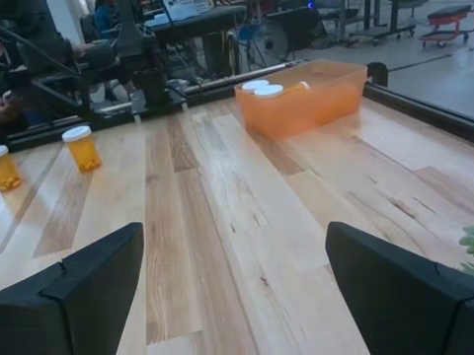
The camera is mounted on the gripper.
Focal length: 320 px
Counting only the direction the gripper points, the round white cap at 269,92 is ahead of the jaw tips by 41 cm.
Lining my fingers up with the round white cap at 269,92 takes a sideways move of 9 cm to the right.
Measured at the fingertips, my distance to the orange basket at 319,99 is 43 cm.
